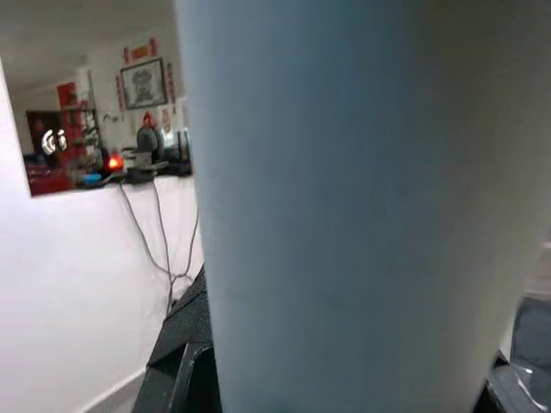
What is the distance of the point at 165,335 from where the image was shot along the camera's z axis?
0.070 meters

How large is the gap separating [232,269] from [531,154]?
44 millimetres

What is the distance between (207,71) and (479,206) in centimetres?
4.0

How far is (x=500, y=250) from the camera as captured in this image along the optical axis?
0.160ft

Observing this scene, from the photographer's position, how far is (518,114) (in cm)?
4.3

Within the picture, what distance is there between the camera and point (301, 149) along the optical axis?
45 mm

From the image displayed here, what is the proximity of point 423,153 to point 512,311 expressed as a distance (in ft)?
0.114

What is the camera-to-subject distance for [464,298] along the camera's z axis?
50mm

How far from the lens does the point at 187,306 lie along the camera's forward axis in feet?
0.244

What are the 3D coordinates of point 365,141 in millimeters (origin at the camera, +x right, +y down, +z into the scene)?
(11, -8, 43)

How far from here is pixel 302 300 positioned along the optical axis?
5.1cm

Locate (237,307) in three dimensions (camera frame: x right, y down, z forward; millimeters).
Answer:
(-6, 17, 56)

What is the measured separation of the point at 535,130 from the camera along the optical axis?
0.144 ft

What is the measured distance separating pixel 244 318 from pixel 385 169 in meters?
0.032

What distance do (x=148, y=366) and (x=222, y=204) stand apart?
0.123 feet

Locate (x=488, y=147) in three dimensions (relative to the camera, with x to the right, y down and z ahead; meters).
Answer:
(0.026, -0.007, 0.043)

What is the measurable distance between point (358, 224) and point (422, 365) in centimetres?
2.8

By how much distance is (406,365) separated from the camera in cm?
5.5
